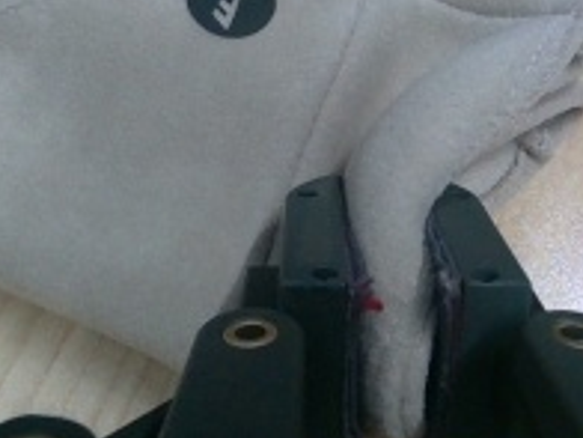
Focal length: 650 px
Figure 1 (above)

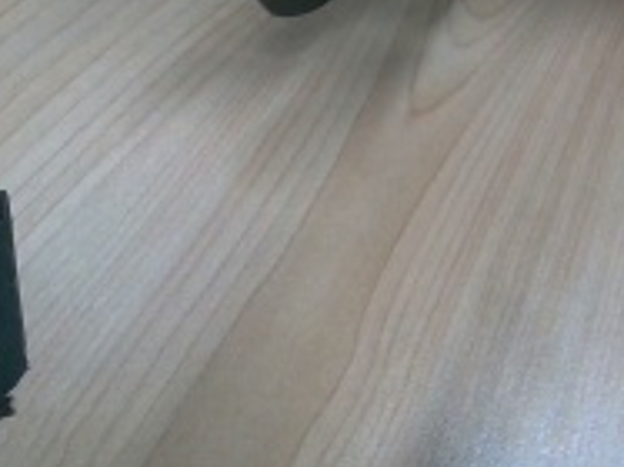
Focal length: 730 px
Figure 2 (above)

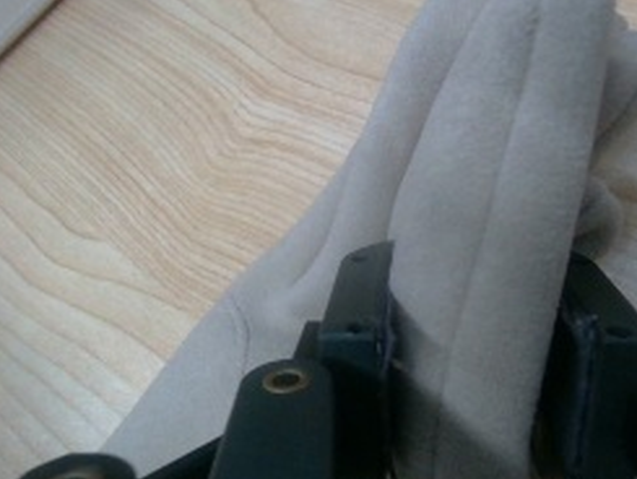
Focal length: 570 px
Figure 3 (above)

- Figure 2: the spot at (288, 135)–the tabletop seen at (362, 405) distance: 6.7 centimetres
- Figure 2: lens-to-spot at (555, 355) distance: 14.5 centimetres
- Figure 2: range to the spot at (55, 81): 17.0 centimetres
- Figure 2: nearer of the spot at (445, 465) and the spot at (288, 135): the spot at (445, 465)
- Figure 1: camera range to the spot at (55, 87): 11.2 centimetres
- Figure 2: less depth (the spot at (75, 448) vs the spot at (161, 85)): the spot at (75, 448)
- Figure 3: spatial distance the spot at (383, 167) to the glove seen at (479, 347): 4.1 centimetres
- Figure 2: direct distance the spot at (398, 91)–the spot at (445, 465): 9.3 centimetres
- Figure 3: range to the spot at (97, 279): 16.9 centimetres
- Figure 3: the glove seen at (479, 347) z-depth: 7.4 centimetres
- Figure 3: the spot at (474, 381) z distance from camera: 7.5 centimetres
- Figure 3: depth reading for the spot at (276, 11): 19.4 centimetres
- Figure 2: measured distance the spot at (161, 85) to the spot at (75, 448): 8.9 centimetres
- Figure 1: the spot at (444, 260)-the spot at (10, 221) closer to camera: the spot at (444, 260)
